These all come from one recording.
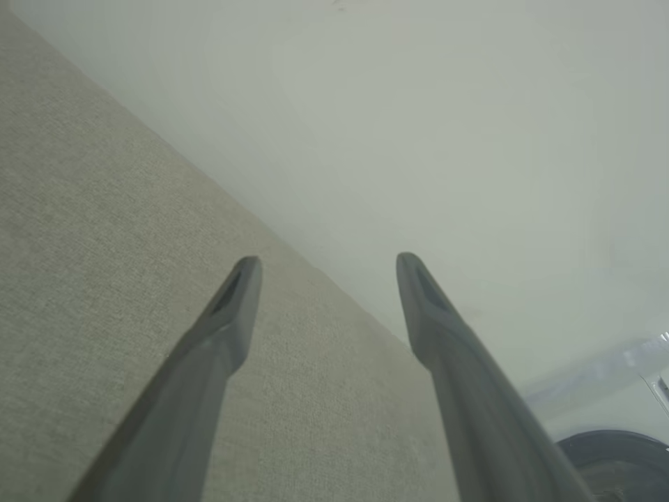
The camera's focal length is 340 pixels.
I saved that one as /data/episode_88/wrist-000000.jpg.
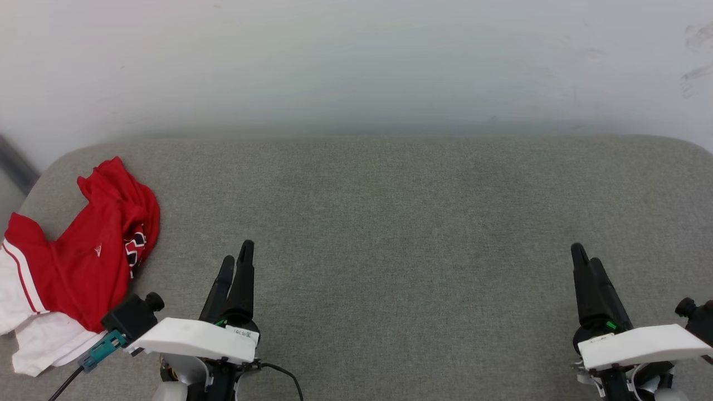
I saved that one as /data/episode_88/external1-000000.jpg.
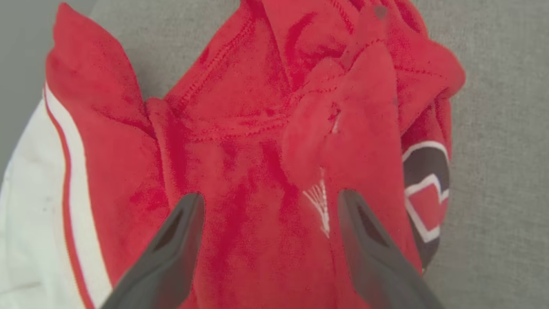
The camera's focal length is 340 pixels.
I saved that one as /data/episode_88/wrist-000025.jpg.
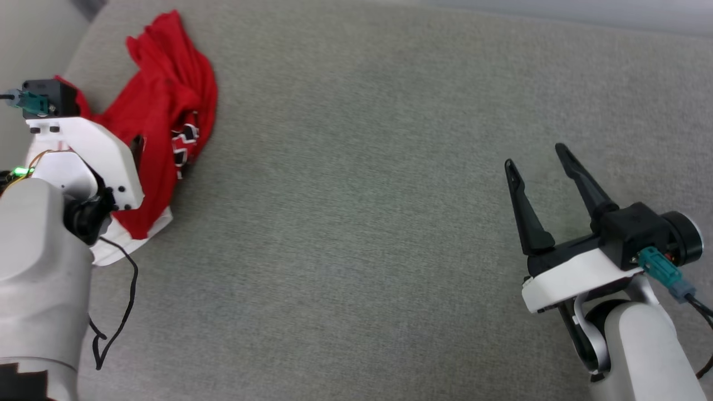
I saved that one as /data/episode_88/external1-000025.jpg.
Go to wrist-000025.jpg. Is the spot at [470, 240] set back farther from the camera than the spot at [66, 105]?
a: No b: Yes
a: No

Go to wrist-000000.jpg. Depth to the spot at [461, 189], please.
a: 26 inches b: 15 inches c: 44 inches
a: 26 inches

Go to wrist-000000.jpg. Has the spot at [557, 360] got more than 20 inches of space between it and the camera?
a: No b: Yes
b: Yes

